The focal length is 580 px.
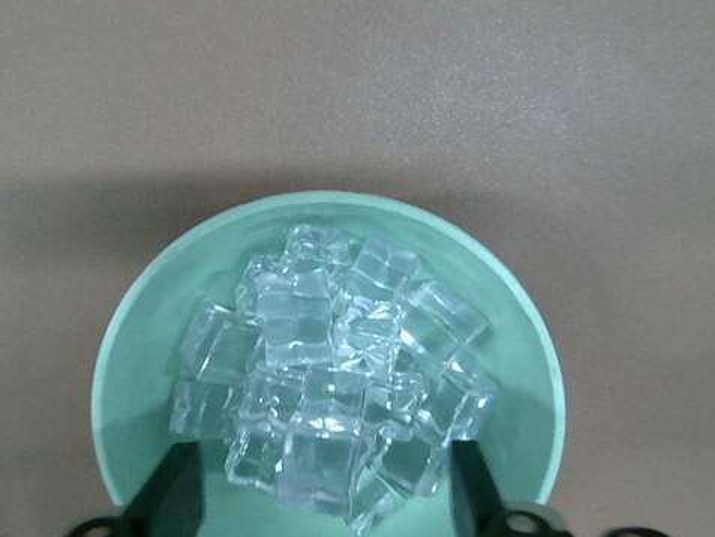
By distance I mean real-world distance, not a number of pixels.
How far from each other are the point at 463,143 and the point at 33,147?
0.152 meters

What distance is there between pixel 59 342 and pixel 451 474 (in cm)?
15.6

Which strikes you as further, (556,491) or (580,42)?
(556,491)

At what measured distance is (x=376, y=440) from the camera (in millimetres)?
196

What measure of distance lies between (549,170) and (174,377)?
146 millimetres

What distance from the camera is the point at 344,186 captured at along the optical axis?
0.676 ft

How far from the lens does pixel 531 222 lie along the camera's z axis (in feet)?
0.678

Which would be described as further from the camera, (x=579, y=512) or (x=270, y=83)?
(x=579, y=512)

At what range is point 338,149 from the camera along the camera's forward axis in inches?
7.99

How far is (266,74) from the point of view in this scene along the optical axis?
0.198m

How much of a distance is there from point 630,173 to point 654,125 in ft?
0.060

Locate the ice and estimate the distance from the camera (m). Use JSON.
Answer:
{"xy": [330, 378], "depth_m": 0.191}

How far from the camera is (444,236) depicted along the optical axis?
6.30 inches

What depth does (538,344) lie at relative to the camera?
0.162 meters

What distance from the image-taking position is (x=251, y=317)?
0.189 m

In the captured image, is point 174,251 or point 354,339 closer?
point 174,251

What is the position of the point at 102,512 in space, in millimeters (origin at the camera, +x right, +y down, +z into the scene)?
(-101, 97, 232)

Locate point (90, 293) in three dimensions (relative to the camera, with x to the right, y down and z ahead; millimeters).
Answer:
(-99, 9, 215)
